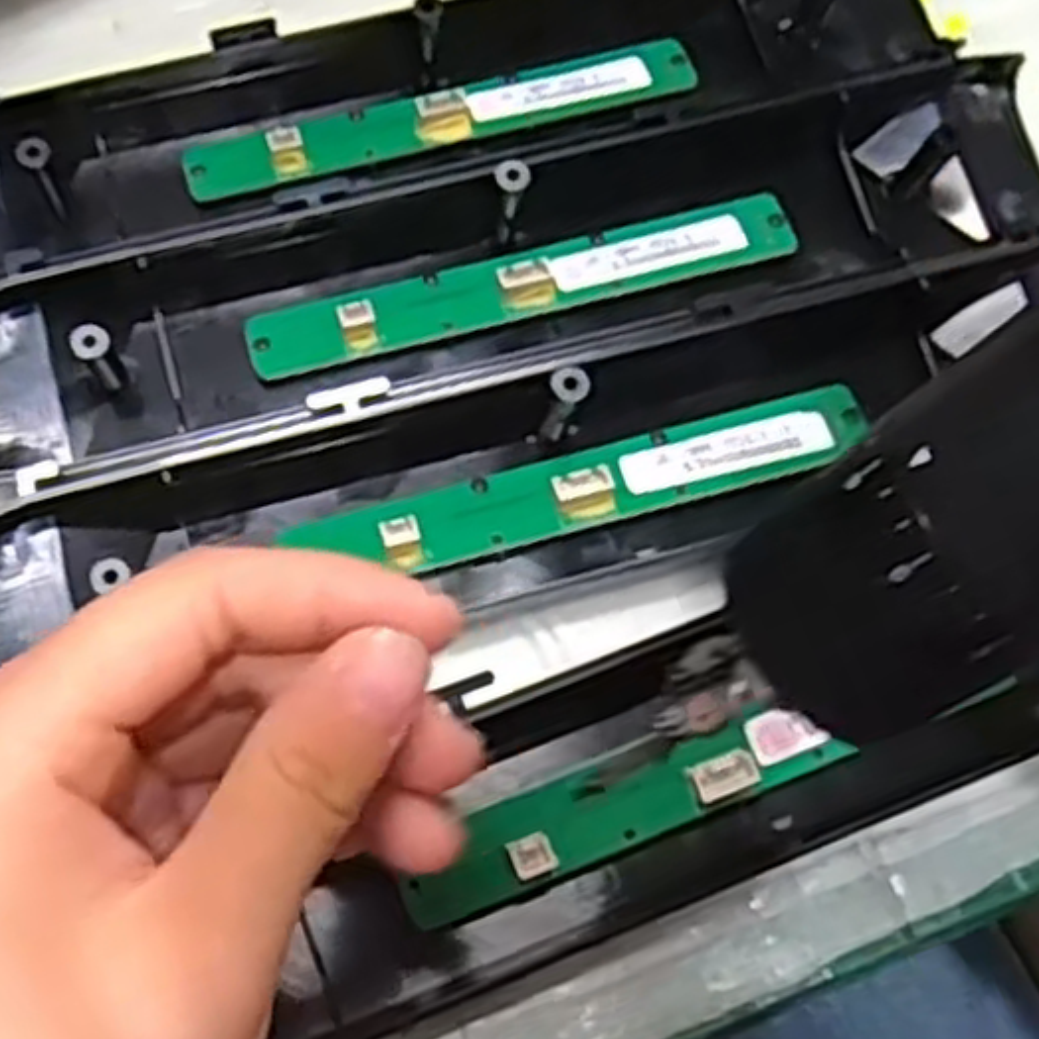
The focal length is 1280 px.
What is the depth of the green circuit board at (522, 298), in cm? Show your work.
Edge pixels: (249, 354), (787, 217)
True size ≈ 13.8 cm
Size in pixels = √((787 - 249)² + (354 - 217)²) = 555 px
Depth = focal length · true size / size in pixels = 1280 · 13.8 / 555 = 31.8 cm
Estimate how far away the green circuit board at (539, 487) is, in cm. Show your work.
Edge pixels: (287, 547), (858, 402)
True size ≈ 13.6 cm
Size in pixels = √((858 - 287)² + (547 - 402)²) = 589 px
Depth = focal length · true size / size in pixels = 1280 · 13.6 / 589 = 29.6 cm
